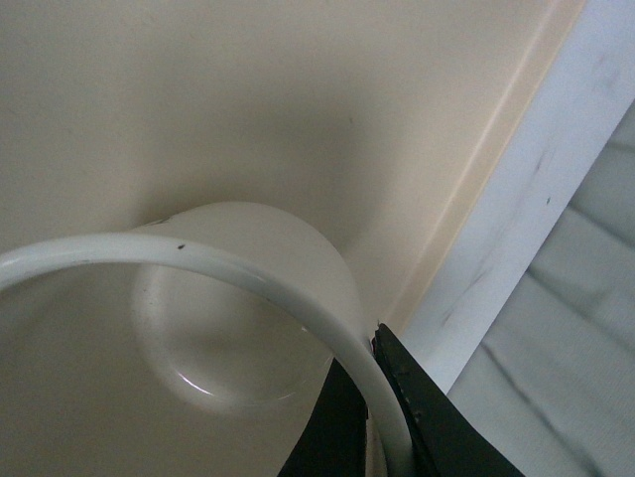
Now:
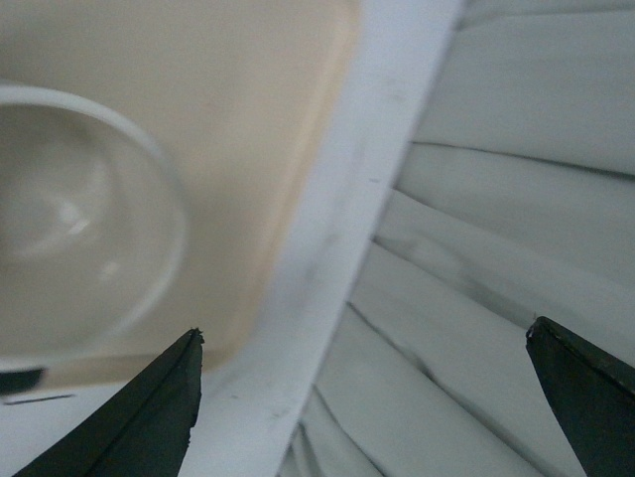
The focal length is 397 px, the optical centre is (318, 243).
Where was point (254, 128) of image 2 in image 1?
[405, 148]
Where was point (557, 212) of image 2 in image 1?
out of view
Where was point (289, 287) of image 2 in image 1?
[417, 335]
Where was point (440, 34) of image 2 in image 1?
out of view
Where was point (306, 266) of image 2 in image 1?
[441, 310]
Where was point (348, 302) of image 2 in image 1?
[484, 345]
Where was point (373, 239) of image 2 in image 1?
[530, 272]
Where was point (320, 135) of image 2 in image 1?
[497, 152]
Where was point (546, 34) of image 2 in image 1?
out of view
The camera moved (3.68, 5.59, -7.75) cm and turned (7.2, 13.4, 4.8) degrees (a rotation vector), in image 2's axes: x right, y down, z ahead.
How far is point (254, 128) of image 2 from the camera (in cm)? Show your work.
In image 1: (405, 148)
Lens distortion: small
With the camera's turn undone = (405, 148) rotated by (-7.2, -13.4, -4.8) degrees = (304, 198)
Shift in y = 198 - 128 = 70 px
Pixels from centre = 198 - 243 = -45 px
Depth = (focal length * move down - pixels from centre * move ahead) / shift = (397 * 5.59 - (-45) * (-7.75)) / 70 = (2219.23 - 348.75) / 70 = 1870.48 / 70 = 26.7 cm
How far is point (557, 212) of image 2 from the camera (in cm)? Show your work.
In image 1: out of view, so can't triangulate
Depth by eye ≈ 28.2 cm
